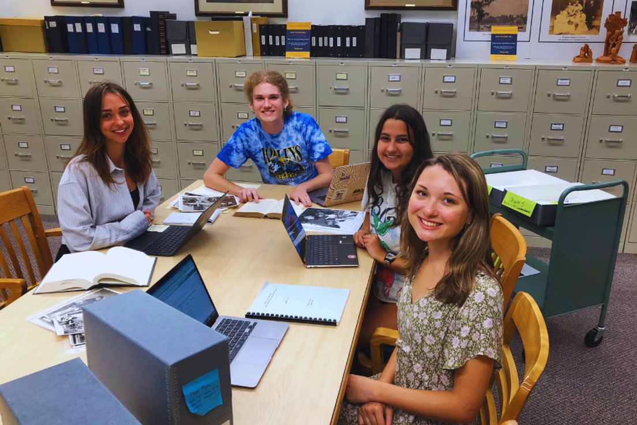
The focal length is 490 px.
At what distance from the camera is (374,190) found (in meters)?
1.92

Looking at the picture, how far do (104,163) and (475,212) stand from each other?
1445 mm

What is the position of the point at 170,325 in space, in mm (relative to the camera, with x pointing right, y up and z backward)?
(-232, -177, -768)

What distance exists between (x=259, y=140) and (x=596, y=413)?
2.00m

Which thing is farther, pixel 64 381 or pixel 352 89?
pixel 352 89

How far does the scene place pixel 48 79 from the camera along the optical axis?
159 inches

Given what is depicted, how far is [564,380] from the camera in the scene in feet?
7.37

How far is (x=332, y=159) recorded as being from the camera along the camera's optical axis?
295 centimetres

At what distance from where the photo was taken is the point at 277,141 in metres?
2.62

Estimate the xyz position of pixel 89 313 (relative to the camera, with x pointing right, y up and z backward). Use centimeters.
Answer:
(-38, -17, -81)

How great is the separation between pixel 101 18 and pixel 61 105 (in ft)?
2.60

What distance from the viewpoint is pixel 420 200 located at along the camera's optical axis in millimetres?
1212

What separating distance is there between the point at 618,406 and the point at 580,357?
36 cm

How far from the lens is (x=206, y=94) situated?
3889 millimetres

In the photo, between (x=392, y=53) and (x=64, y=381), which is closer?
(x=64, y=381)

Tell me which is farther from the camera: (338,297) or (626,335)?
(626,335)

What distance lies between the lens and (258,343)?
1.21 metres

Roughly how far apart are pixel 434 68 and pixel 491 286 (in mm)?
2745

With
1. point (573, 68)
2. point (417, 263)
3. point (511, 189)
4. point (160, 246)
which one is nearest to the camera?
point (417, 263)

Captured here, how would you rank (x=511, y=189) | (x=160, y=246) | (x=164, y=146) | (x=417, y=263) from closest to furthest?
(x=417, y=263), (x=160, y=246), (x=511, y=189), (x=164, y=146)

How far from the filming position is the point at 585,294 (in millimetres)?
2334

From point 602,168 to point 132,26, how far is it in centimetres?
380

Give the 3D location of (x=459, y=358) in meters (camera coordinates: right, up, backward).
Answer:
(0.31, -0.33, -1.09)
